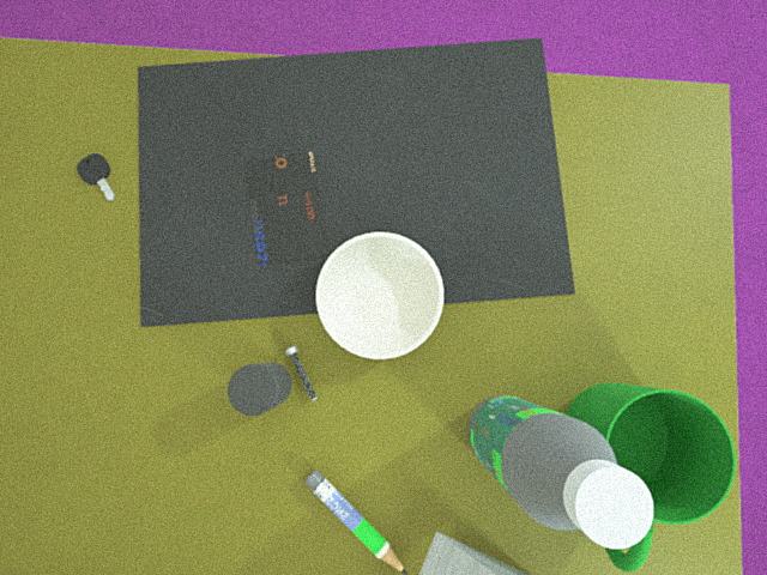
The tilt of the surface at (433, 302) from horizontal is 60°.
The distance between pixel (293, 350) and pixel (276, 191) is 13 cm.
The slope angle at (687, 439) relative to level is 90°.
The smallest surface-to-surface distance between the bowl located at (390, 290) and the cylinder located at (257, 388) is 4 cm.
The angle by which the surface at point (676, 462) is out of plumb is 1°.
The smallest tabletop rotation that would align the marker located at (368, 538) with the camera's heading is 46°.
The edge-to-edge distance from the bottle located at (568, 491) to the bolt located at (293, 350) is 11 cm.
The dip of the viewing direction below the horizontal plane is 83°.
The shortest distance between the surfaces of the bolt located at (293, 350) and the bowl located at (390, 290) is 3 cm.
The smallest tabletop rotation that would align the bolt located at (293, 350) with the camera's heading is 26°.
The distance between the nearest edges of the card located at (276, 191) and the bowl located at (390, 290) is 2 cm.
